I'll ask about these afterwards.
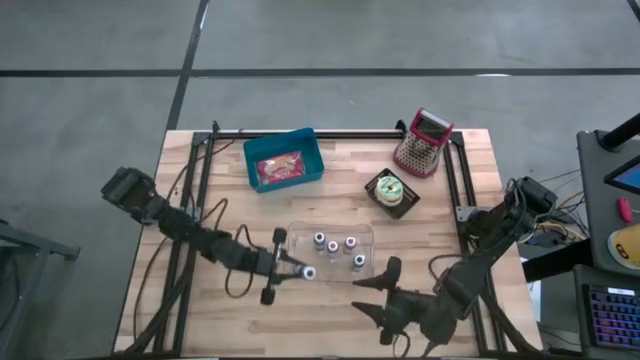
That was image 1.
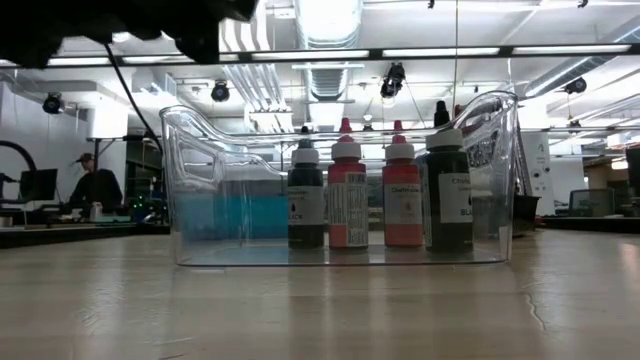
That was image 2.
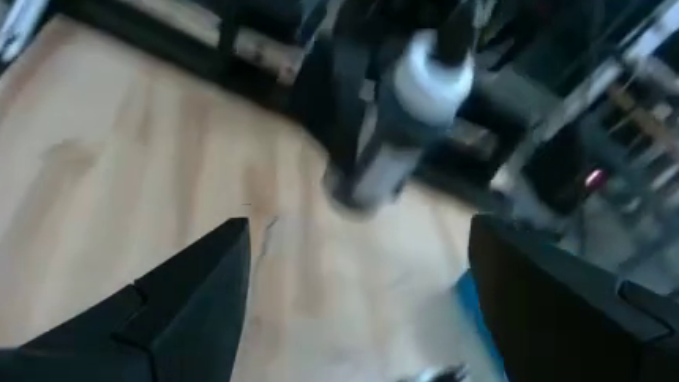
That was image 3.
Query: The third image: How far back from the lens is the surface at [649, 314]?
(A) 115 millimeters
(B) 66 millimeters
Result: B
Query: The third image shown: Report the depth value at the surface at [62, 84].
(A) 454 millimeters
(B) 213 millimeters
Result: A
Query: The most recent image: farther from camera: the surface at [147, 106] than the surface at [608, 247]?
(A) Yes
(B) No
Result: B
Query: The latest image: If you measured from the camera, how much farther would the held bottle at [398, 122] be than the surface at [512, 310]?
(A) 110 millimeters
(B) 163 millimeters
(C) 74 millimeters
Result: A
